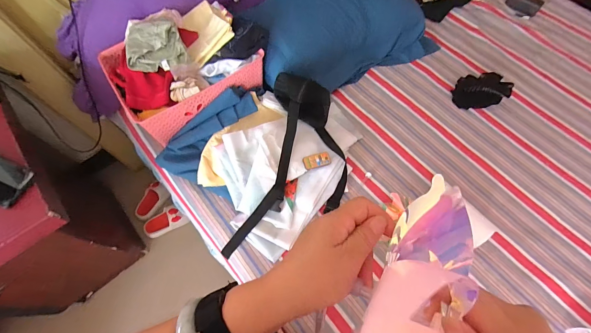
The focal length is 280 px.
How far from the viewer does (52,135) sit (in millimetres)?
884

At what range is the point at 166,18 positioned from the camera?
792 mm

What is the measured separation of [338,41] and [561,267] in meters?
0.942

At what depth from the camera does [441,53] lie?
1.107 metres

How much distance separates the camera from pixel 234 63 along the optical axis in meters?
0.798

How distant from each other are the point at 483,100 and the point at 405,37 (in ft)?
1.149

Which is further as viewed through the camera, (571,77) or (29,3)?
(571,77)

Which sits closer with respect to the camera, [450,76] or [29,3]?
[29,3]

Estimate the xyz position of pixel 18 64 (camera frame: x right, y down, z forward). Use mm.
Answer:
(-771, -284, 786)

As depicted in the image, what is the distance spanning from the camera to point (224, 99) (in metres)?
0.817

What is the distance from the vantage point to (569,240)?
0.806 metres

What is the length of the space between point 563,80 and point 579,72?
0.067 metres

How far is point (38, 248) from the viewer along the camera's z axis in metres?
0.729

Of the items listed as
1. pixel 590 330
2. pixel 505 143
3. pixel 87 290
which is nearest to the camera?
pixel 590 330

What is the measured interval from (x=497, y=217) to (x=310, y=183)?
0.564 m

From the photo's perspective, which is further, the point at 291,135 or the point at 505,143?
the point at 505,143

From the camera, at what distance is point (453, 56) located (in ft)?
3.613

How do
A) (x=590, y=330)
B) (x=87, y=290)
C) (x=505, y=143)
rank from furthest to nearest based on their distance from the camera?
(x=87, y=290)
(x=505, y=143)
(x=590, y=330)

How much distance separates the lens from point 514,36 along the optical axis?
44.32 inches

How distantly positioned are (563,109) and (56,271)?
1.766 m

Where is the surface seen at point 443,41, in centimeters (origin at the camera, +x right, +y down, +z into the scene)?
(58.7, -49.6, 112.0)

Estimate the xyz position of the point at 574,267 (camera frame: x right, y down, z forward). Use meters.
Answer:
(0.772, 0.278, 0.780)

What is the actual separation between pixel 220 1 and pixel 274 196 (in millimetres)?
649
